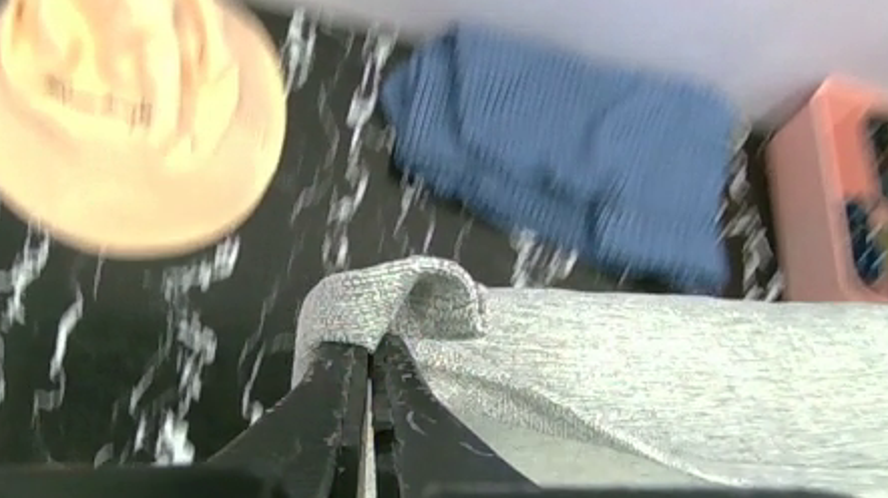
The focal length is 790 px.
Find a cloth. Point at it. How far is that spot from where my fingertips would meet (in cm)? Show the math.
Where the fingertips would meet: pixel (376, 346), depth ≈ 14.9 cm
Cloth: pixel (577, 151), depth ≈ 68.2 cm
Forward = object depth - fingertip depth = 68.2 - 14.9 = 53.3 cm
Right of the fingertips ≈ 16.8 cm
Down from the fingertips ≈ -10.0 cm
Straight-line distance = √(forward² + right² + down²) = √(53.3² + 16.8² + (-10.0)²) = 56.8 cm
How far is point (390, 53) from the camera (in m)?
0.728
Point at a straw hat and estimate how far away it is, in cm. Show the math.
Location: (123, 95)
Edge pixels: (15, 209), (223, 2)
Span in the image = √((223 - 15)² + (209 - 2)²) = 293 px
Physical span ≈ 22.1 cm
Distance from the camera = focal length · physical span / span in the image = 790 · 22.1 / 293 = 59.6 cm
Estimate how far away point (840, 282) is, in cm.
65.1
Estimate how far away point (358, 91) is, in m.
0.700
